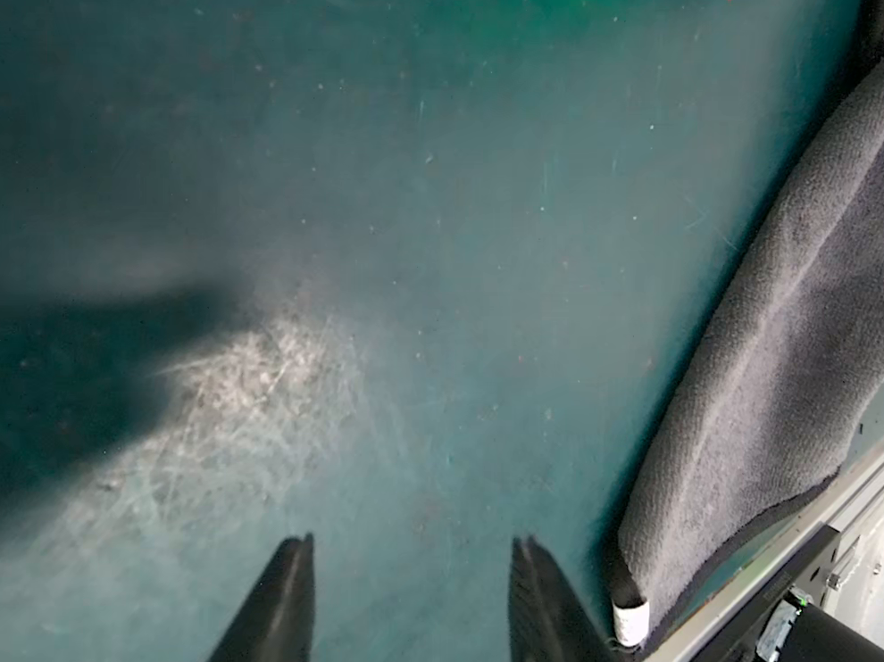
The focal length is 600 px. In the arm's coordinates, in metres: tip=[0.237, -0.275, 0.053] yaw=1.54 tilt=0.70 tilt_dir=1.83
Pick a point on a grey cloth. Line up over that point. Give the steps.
Grey cloth: pixel (869, 243)
Where the gripper would land: (292, 448)
Offset right in the picture ≈ 0.271 m
Offset up in the picture ≈ -0.001 m
Picture right, in the arm's axes = (cos(yaw), sin(yaw)) = (cos(1.54), sin(1.54)) = (0.031, 1.000)
Picture up, in the arm's axes = (-sin(yaw), cos(yaw)) = (-1.000, 0.031)
Move = offset right × picture right + offset up × picture up = 0.271 × (0.031, 1.000) + (-0.001) × (-1.000, 0.031) = (0.009, 0.271) m
Goal = tip + move = (0.237, -0.275) + (0.009, 0.271) = (0.246, -0.004) m
Length of the move = √(0.009² + 0.271²) = 0.271 m
Lined up before the move (within 0.02 m)? 0.271 ≥ 0.02, so no
